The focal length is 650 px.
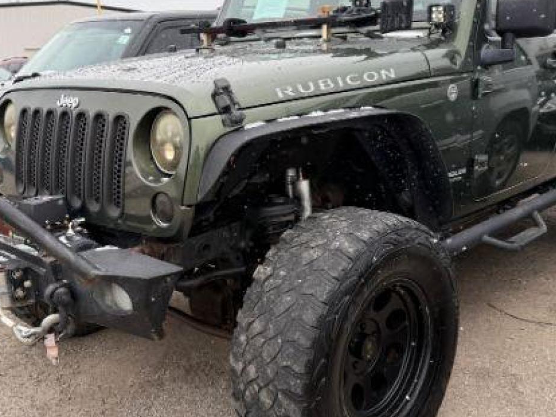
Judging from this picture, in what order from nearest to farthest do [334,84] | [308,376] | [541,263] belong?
[308,376], [334,84], [541,263]

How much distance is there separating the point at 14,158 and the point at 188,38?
11.1 feet

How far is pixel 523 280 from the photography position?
4.39 m

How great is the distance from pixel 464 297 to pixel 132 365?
210cm

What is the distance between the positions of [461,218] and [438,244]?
33.1 inches

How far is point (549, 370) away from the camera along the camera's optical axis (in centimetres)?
319

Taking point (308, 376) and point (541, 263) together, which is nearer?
point (308, 376)

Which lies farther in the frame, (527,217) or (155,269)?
(527,217)

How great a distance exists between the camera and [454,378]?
3.12 meters

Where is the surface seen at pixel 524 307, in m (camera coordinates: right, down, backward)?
(1.51, 0.61, -3.94)

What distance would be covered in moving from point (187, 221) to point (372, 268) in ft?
2.09

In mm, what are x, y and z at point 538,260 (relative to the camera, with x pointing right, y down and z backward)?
(1917, 385, -4749)

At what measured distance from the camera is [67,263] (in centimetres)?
200

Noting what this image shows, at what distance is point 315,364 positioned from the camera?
2.01 m

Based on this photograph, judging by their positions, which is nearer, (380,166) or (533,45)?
(380,166)

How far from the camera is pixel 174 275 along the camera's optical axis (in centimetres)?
203

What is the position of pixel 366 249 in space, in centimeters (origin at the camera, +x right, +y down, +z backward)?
(30, 14, -218)

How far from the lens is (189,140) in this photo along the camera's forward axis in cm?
206

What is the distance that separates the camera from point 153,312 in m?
2.01

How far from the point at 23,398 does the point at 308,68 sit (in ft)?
6.74

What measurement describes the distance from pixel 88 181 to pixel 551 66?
264 centimetres

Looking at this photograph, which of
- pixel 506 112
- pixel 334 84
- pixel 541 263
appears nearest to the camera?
pixel 334 84

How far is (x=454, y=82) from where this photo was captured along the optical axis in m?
2.94
